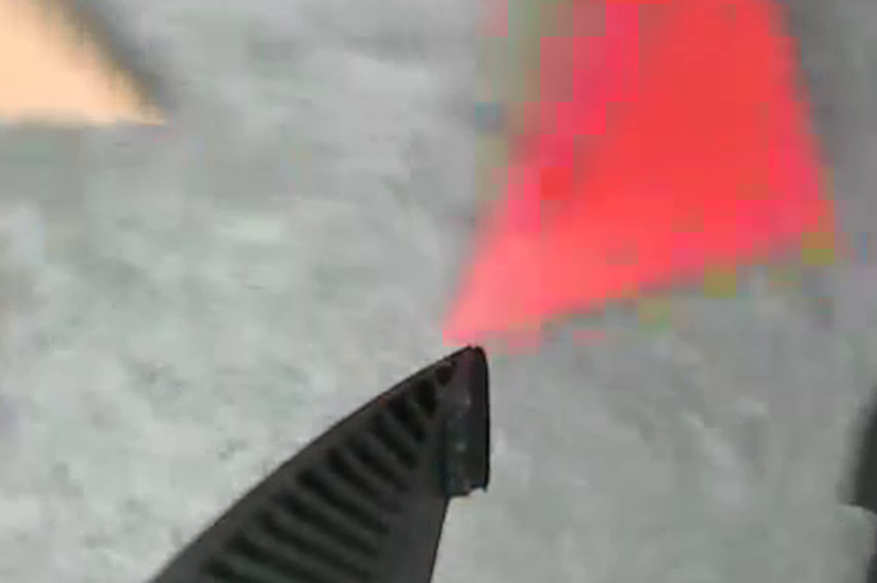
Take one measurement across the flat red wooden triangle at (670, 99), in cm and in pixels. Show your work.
Actual size ≈ 4.8 cm
Edge pixels: (542, 57), (816, 148)
Apparent size = √((816 − 542)² + (148 − 57)²) = 289 px
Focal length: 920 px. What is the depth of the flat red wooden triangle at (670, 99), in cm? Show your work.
Depth = focal length × actual size ÷ apparent size = 920 × 4.8 ÷ 289 = 15.3 cm
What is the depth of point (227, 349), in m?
0.167
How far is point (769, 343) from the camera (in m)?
0.163
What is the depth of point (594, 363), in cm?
16.5
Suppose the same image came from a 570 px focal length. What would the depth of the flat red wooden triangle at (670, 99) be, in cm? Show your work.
Depth = focal length × actual size ÷ apparent size = 570 × 4.8 ÷ 289 = 9.5 cm
